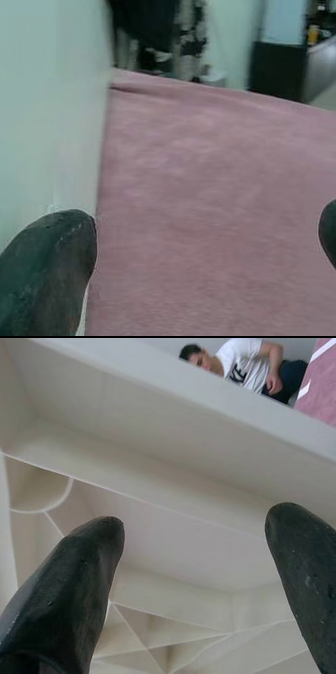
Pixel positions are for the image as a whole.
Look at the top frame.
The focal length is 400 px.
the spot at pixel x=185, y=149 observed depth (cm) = 42.2
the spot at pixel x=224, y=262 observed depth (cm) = 27.2
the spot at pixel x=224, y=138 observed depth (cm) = 44.7
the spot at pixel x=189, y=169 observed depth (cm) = 38.8
